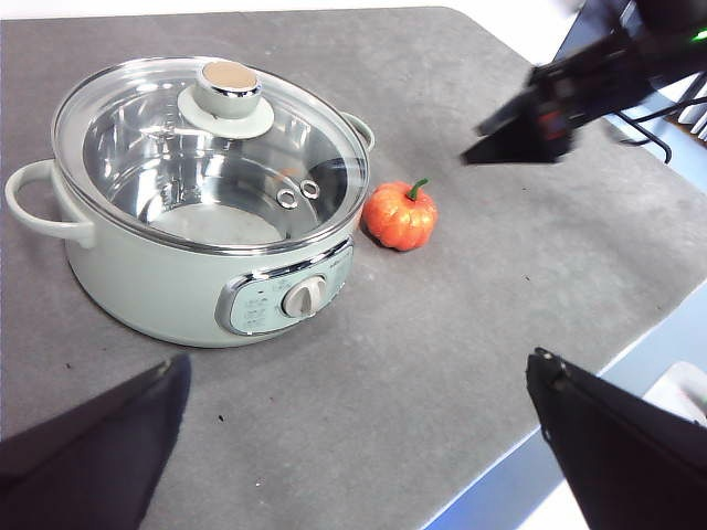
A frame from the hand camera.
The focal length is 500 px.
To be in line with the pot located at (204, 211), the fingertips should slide 16.1 centimetres to the left.
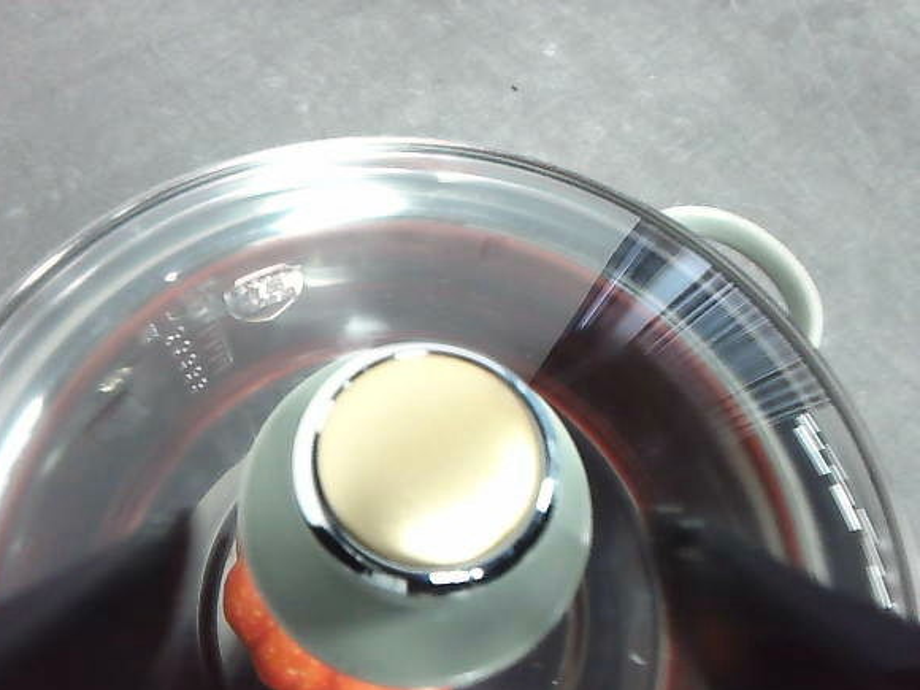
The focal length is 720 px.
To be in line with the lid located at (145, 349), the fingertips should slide 7.8 centimetres to the left.
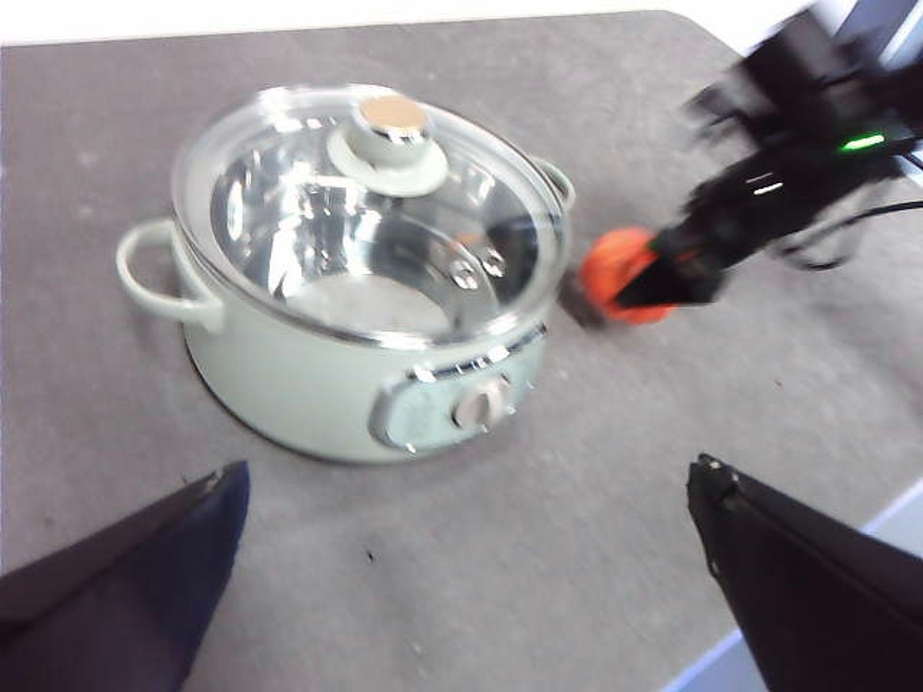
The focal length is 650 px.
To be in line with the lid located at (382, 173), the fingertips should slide 5.0 centimetres to the left.
